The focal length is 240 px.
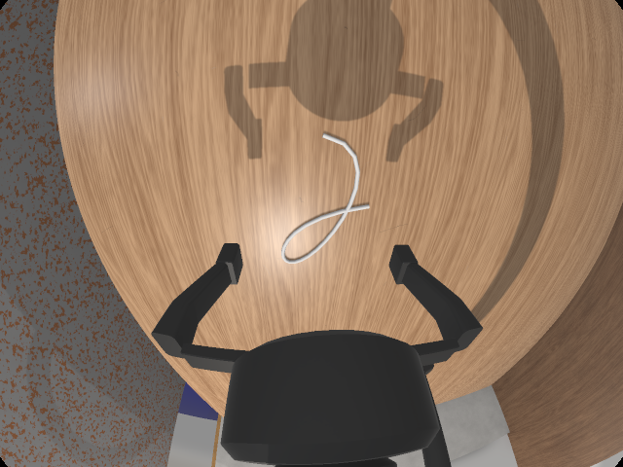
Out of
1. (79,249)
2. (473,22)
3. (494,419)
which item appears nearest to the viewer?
(473,22)

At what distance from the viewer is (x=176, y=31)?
126mm

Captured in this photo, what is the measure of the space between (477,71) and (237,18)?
216 mm

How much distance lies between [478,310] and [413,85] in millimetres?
378

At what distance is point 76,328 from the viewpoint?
305 mm

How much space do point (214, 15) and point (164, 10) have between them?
53mm

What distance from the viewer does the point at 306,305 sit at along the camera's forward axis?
29.4 centimetres

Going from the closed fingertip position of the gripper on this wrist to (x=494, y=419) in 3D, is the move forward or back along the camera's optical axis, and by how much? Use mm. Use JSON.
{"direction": "forward", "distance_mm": 395}

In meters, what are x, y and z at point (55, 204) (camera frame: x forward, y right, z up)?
(0.274, -0.507, 0.057)

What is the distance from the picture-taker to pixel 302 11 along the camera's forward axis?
0.421 feet

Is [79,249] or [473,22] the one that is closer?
[473,22]

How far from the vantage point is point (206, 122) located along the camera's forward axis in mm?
174

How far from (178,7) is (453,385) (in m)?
0.997

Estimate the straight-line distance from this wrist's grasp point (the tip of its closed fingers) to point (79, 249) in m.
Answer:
0.549

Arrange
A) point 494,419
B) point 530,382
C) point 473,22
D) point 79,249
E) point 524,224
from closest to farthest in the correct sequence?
point 473,22 < point 524,224 < point 79,249 < point 530,382 < point 494,419

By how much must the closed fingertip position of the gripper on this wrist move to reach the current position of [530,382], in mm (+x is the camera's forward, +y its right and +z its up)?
(332, 806, -539)

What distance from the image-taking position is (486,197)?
0.219m

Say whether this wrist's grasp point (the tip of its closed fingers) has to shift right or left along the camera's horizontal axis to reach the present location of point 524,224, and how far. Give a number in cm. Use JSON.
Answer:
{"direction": "right", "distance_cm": 29.5}

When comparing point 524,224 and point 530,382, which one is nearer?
point 524,224

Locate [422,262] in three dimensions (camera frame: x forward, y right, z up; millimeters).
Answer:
(264, 134, -34)

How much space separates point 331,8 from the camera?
12.7 cm

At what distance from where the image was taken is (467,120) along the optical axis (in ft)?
0.575

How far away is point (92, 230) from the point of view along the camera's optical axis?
222 mm

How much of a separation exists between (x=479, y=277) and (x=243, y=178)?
13.39 inches

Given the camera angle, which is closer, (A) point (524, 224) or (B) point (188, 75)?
(B) point (188, 75)

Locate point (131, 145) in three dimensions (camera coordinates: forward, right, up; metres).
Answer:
(0.176, -0.175, 0.086)

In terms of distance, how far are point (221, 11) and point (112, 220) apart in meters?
0.252
